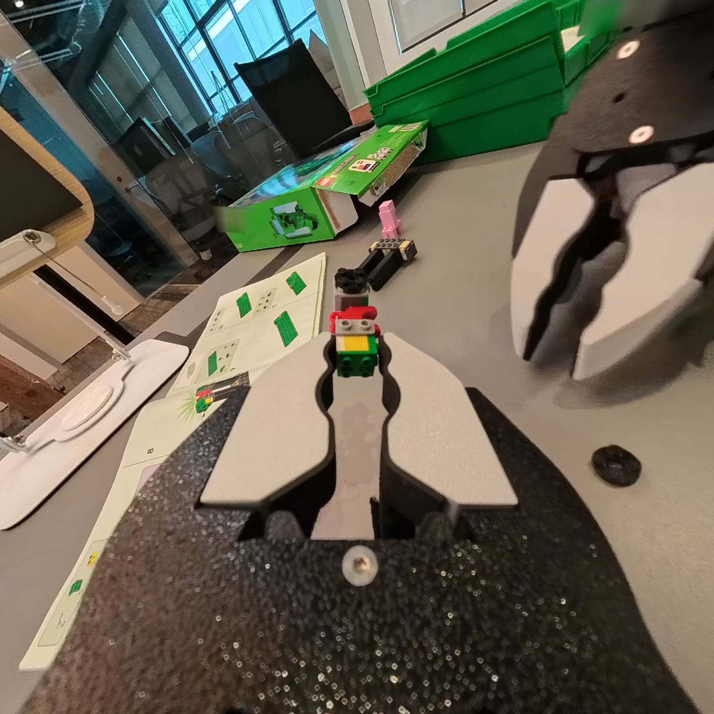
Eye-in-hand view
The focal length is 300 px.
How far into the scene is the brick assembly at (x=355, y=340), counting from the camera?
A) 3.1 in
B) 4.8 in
B

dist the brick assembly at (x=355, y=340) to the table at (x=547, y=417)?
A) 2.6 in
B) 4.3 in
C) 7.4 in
B

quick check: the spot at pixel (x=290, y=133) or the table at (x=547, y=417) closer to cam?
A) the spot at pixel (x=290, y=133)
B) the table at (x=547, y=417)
B

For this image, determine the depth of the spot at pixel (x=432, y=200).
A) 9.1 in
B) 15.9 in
B

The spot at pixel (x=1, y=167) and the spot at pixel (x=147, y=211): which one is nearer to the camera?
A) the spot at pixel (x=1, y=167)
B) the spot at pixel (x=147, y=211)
A

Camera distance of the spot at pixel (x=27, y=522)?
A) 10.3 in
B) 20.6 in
A

